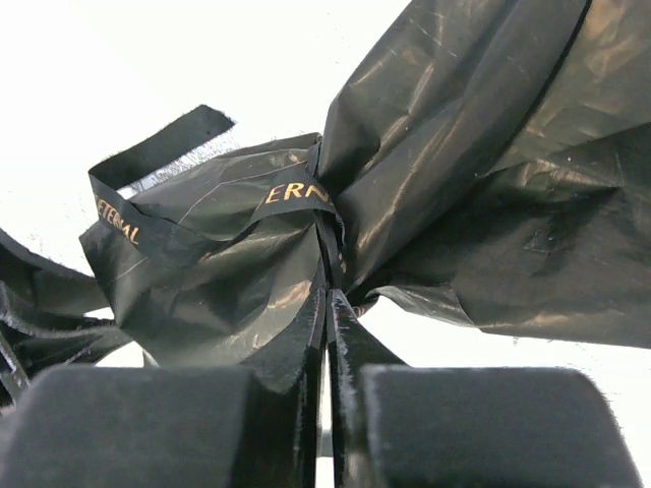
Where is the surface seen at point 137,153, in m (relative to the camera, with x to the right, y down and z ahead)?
(-0.146, -0.072, 0.300)

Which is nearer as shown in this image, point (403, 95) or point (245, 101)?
point (403, 95)

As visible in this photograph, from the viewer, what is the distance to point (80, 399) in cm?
3.2

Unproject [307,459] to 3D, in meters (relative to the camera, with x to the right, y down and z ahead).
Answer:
(-0.004, 0.034, 0.064)

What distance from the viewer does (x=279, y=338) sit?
9.6cm

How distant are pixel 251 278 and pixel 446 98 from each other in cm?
12.9

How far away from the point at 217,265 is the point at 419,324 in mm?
131

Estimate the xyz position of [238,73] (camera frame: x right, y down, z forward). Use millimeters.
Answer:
(-60, -116, 263)

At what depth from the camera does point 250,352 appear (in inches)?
7.94

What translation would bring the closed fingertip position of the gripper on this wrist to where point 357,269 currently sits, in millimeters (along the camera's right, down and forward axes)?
(14, -10, 23)

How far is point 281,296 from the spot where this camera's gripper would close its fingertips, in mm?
53

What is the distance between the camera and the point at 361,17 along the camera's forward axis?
231 mm

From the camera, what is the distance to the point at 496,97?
0.144 m

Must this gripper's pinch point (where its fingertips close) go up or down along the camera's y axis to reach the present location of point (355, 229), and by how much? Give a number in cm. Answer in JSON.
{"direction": "up", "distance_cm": 2.7}

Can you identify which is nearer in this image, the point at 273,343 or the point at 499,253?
the point at 273,343

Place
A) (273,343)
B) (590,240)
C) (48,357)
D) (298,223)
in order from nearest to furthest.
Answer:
(273,343) → (590,240) → (298,223) → (48,357)

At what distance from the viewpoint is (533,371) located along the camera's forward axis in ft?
0.111

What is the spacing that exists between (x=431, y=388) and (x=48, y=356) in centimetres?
28.6

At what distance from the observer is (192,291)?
0.757 ft

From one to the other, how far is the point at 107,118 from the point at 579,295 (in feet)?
1.085

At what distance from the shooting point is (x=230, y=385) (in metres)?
0.033

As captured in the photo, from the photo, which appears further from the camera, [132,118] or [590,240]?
[132,118]

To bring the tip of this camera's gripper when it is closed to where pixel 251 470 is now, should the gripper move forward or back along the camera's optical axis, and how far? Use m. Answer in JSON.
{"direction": "back", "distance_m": 0.115}

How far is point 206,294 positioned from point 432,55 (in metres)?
0.166

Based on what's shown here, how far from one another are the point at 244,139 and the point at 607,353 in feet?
0.846

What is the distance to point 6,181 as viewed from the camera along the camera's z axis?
35.6cm

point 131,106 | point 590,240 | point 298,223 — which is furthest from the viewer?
point 131,106
